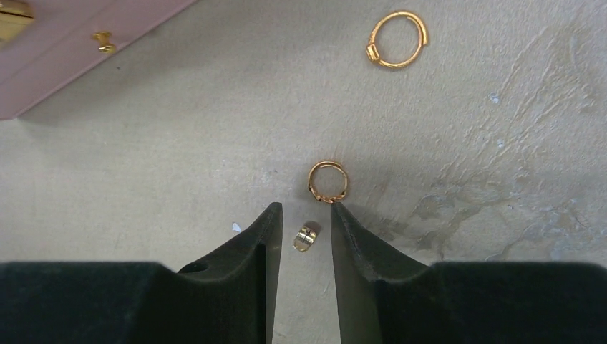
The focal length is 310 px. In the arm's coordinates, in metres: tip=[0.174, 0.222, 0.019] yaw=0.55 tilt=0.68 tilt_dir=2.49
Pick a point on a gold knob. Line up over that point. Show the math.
Gold knob: at (102, 36)
Going straight down, the gripper lands at: (313, 199)
Offset right in the picture ≈ -0.089 m
Offset up in the picture ≈ 0.079 m
Picture right, in the arm's axes = (cos(yaw), sin(yaw)) = (cos(0.55), sin(0.55)) = (0.853, 0.523)
Picture up, in the arm's axes = (-sin(yaw), cos(yaw)) = (-0.523, 0.853)
Move = offset right * picture right + offset up * picture up = -0.089 * (0.853, 0.523) + 0.079 * (-0.523, 0.853) = (-0.117, 0.021) m
Target = tip + move = (0.174, 0.222) + (-0.117, 0.021) = (0.057, 0.243) m
Length of the move = sqrt((-0.117)^2 + 0.021^2) = 0.119 m
Lined up before moving (within 0.02 m)? 0.119 >= 0.02, so no
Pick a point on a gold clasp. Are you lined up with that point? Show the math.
Gold clasp: at (371, 48)
Going straight down, the gripper lands at: (313, 199)
Offset right in the picture ≈ 0.027 m
Offset up in the picture ≈ 0.071 m
Picture right, in the arm's axes = (cos(yaw), sin(yaw)) = (cos(0.55), sin(0.55)) = (0.853, 0.523)
Picture up, in the arm's axes = (-sin(yaw), cos(yaw)) = (-0.523, 0.853)
Move = offset right * picture right + offset up * picture up = 0.027 * (0.853, 0.523) + 0.071 * (-0.523, 0.853) = (-0.014, 0.075) m
Target = tip + move = (0.174, 0.222) + (-0.014, 0.075) = (0.160, 0.297) m
Length of the move = sqrt((-0.014)^2 + 0.075^2) = 0.076 m
Lined up (within 0.02 m)? 0.076 >= 0.02, so no
